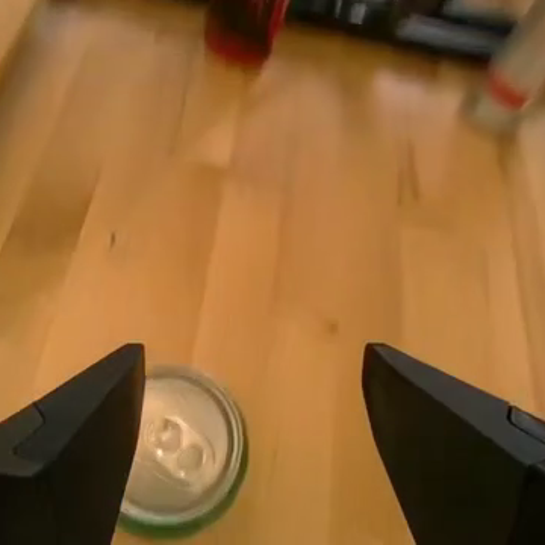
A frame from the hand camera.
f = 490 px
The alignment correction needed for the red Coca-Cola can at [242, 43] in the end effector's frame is 2 cm to the right and 10 cm up.
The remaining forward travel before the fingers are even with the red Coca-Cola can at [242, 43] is 38 cm.
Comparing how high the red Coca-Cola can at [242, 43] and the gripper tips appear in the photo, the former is higher.
